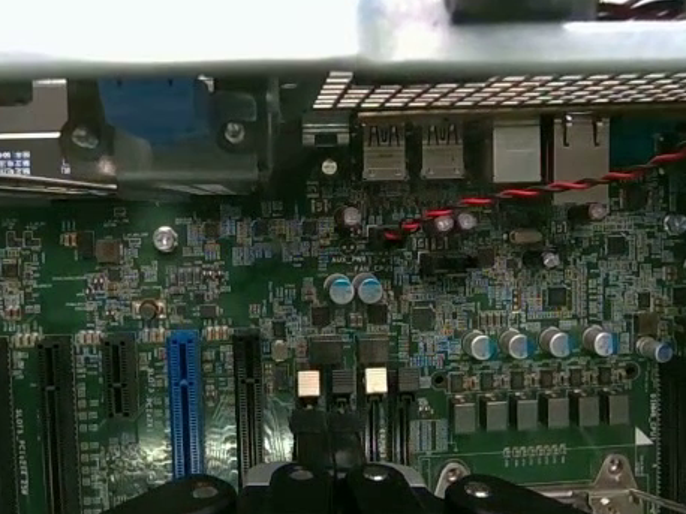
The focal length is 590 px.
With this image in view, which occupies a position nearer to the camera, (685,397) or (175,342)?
(175,342)

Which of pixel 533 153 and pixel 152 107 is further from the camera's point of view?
pixel 533 153

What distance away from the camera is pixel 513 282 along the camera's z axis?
0.202m

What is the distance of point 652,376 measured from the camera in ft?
0.694

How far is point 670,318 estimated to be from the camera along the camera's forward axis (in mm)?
211

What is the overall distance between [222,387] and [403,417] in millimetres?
60

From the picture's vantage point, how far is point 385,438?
19.8 centimetres

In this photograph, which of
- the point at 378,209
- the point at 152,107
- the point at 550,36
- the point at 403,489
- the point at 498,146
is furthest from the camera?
the point at 378,209

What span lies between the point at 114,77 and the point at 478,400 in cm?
18.3

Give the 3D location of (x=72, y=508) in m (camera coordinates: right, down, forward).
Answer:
(-0.088, 0.082, 0.188)

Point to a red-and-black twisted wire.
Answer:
(536, 194)

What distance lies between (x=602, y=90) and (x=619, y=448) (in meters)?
0.129

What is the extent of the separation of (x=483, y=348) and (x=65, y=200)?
0.142 m

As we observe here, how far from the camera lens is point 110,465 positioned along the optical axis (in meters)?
0.189

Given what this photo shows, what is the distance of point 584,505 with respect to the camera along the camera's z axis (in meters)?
0.208

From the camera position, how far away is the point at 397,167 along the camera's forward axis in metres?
0.177

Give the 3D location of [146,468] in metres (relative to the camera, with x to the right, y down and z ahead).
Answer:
(-0.064, 0.069, 0.191)

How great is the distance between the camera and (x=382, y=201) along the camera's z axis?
0.633 feet
